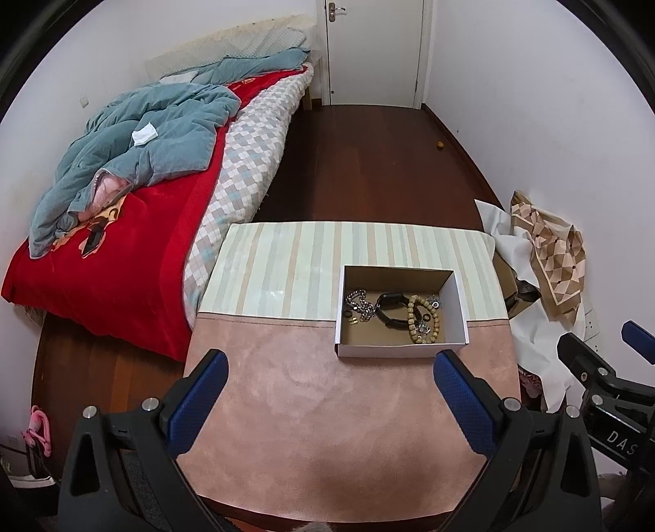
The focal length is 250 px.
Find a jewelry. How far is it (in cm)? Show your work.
Location: (367, 311)
Endpoints: (351, 292), (372, 316)
Apparent span = sqrt((372 - 351)**2 + (316 - 292)**2) = 32 px
Real span ~ 5.3 cm
Depth = focal length * real span / apparent span = 250 * 5.3 / 32 = 41.4 cm
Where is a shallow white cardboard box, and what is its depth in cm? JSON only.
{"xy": [453, 320], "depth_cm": 34.7}
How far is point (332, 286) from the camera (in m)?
0.434
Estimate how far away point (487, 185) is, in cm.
117.4
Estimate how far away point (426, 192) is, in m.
1.236
